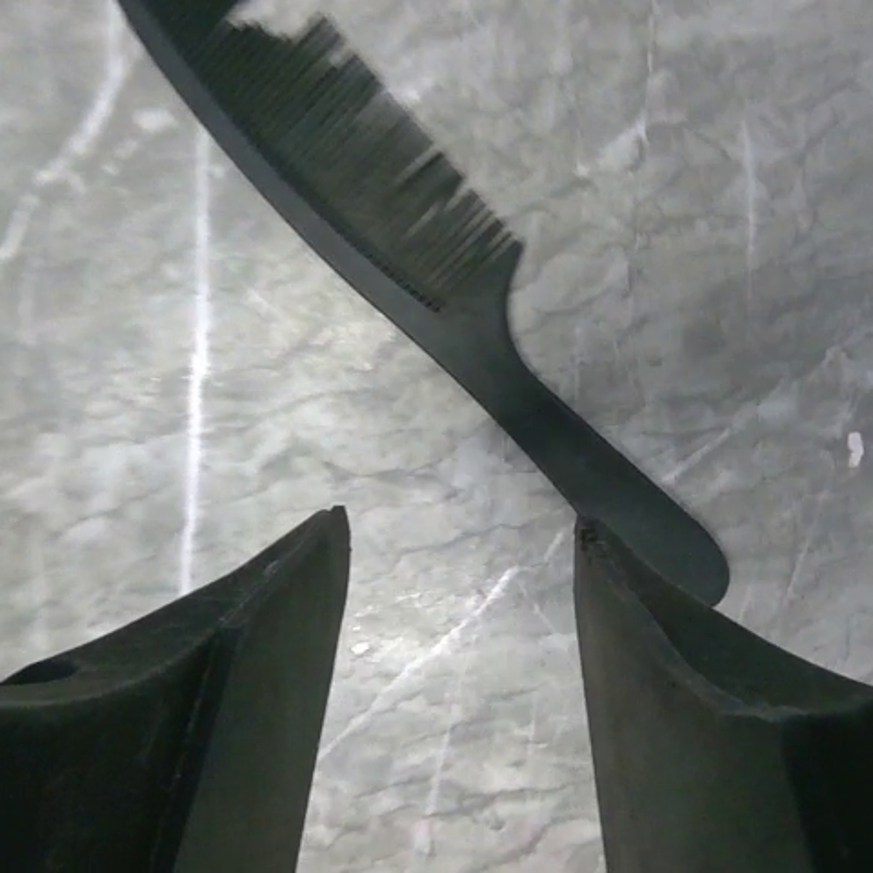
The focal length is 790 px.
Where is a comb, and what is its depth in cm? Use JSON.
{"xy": [391, 200], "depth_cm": 17.6}
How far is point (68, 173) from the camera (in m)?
0.185
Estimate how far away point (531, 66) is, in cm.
16.7
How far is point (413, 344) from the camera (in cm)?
18.4
